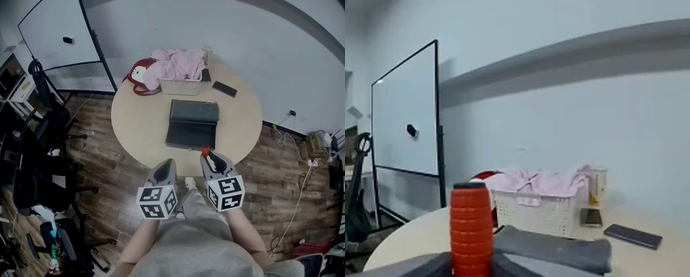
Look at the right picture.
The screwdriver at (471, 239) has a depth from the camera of 9.6 cm.
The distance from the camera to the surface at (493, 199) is 60.7 cm.
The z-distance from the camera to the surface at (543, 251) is 35.1 cm.
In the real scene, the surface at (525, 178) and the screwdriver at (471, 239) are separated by 67.8 cm, point to point.
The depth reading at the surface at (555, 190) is 67.8 cm.
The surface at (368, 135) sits 124.8 cm from the camera.
